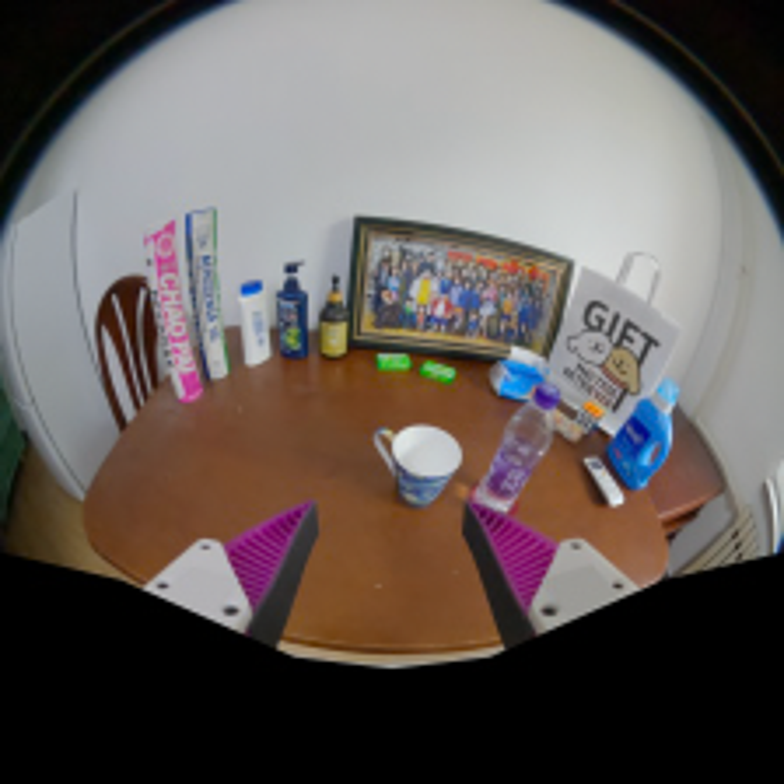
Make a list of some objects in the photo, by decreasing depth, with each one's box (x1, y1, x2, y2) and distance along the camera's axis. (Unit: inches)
- framed group photo: [350, 217, 574, 360], 29.3 in
- small green box: [378, 354, 413, 371], 28.9 in
- small green box: [420, 360, 455, 385], 28.6 in
- brown bottle: [318, 276, 350, 357], 27.3 in
- blue tissue pack: [490, 350, 550, 399], 26.7 in
- dark blue pump bottle: [276, 262, 308, 357], 25.3 in
- white bottle: [238, 280, 273, 368], 23.6 in
- white gift bag: [550, 252, 679, 434], 23.2 in
- white remote control: [584, 455, 623, 508], 18.8 in
- blue detergent bottle: [609, 378, 679, 490], 18.6 in
- blue and white cup: [374, 424, 462, 508], 17.5 in
- pink box: [144, 220, 203, 402], 14.7 in
- clear plastic bottle: [472, 382, 560, 514], 12.8 in

